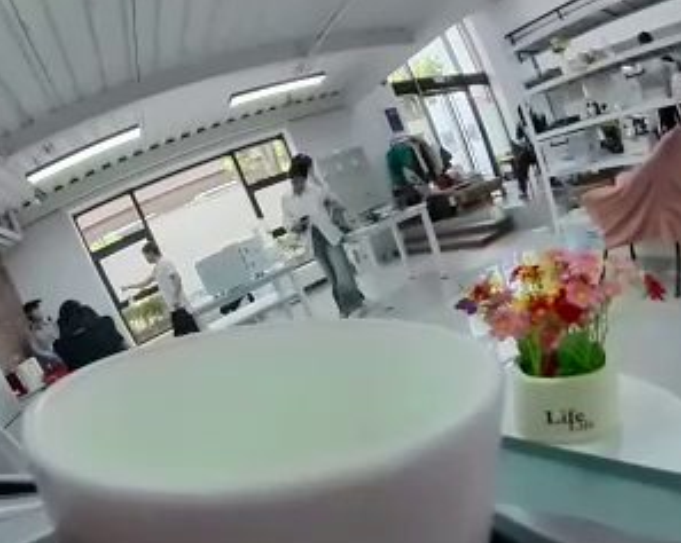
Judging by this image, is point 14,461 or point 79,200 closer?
point 14,461

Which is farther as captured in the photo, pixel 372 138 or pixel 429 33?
pixel 372 138

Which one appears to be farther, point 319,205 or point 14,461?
point 319,205

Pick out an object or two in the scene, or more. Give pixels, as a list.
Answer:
- cup [271,507]

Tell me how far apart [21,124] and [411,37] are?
430.0 centimetres

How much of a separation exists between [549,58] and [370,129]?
274.2 cm

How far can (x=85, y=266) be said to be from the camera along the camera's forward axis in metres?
3.784

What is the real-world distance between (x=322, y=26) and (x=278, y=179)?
206.8 cm

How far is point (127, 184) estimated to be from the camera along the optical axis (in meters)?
4.001

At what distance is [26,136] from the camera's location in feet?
7.416

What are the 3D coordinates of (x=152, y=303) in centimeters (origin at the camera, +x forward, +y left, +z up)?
(410.4, 245.5, -36.4)

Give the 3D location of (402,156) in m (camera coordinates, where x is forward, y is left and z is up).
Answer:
(5.331, -0.954, 1.750)

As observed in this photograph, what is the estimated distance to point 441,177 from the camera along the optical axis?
5.323 metres

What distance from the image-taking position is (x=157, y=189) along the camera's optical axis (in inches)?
164.10

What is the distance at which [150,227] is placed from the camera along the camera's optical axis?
4121 millimetres

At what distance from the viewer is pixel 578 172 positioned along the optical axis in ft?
9.875

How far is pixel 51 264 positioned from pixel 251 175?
294.0cm

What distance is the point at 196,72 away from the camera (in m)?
2.935
